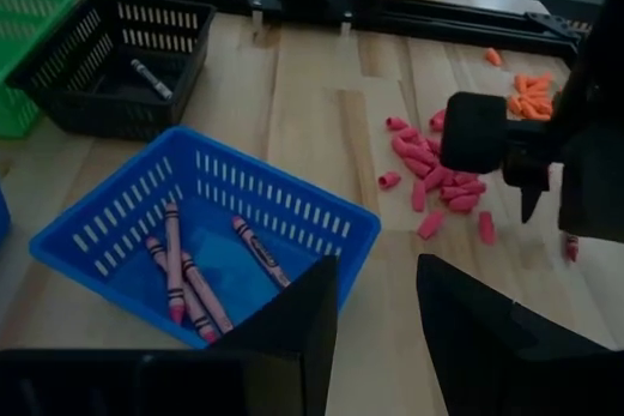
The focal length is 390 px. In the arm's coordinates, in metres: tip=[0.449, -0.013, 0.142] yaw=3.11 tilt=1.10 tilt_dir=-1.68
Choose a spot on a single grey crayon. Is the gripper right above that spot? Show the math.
Single grey crayon: pixel (150, 78)
Going straight down, the gripper lands at: (319, 408)
Offset right in the image ≈ -0.172 m
Offset up in the image ≈ 0.263 m
Image right, in the arm's axes = (cos(yaw), sin(yaw)) = (cos(3.11), sin(3.11)) = (-1.000, 0.032)
Image up, in the arm's axes = (-sin(yaw), cos(yaw)) = (-0.032, -1.000)
Move = offset right · image right + offset up · image up = -0.172 · (-1.000, 0.032) + 0.263 · (-0.032, -1.000) = (0.164, -0.269) m
New position = tip + move = (0.449, -0.013) + (0.164, -0.269) = (0.613, -0.282) m
Length of the move = √(0.164² + (-0.269)²) = 0.315 m
Lined up (within 0.02 m)? 0.315 ≥ 0.02, so no
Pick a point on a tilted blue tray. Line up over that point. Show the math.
Tilted blue tray: pixel (100, 254)
Going straight down, the gripper lands at: (319, 408)
Offset right in the image ≈ -0.137 m
Offset up in the image ≈ 0.069 m
Image right, in the arm's axes = (cos(yaw), sin(yaw)) = (cos(3.11), sin(3.11)) = (-1.000, 0.032)
Image up, in the arm's axes = (-sin(yaw), cos(yaw)) = (-0.032, -1.000)
Move = offset right · image right + offset up · image up = -0.137 · (-1.000, 0.032) + 0.069 · (-0.032, -1.000) = (0.135, -0.073) m
New position = tip + move = (0.449, -0.013) + (0.135, -0.073) = (0.584, -0.086) m
Length of the move = √(0.135² + (-0.073)²) = 0.153 m
Lined up before the move (within 0.02 m)? 0.153 ≥ 0.02, so no
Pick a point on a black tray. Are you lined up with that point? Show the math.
Black tray: pixel (70, 56)
Going straight down, the gripper lands at: (319, 408)
Offset right in the image ≈ -0.227 m
Offset up in the image ≈ 0.243 m
Image right, in the arm's axes = (cos(yaw), sin(yaw)) = (cos(3.11), sin(3.11)) = (-1.000, 0.032)
Image up, in the arm's axes = (-sin(yaw), cos(yaw)) = (-0.032, -1.000)
Move = offset right · image right + offset up · image up = -0.227 · (-1.000, 0.032) + 0.243 · (-0.032, -1.000) = (0.219, -0.250) m
New position = tip + move = (0.449, -0.013) + (0.219, -0.250) = (0.668, -0.263) m
Length of the move = √(0.219² + (-0.250)²) = 0.332 m
Lined up (within 0.02 m)? 0.332 ≥ 0.02, so no
